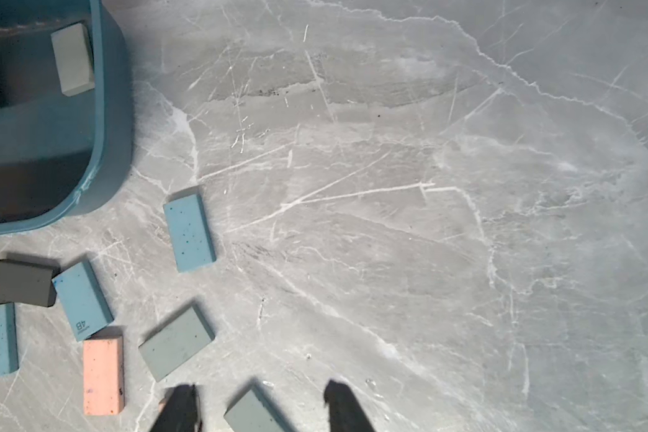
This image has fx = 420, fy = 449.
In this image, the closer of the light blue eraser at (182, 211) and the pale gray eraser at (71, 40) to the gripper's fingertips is the light blue eraser.
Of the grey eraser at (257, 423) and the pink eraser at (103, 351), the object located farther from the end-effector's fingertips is the pink eraser.
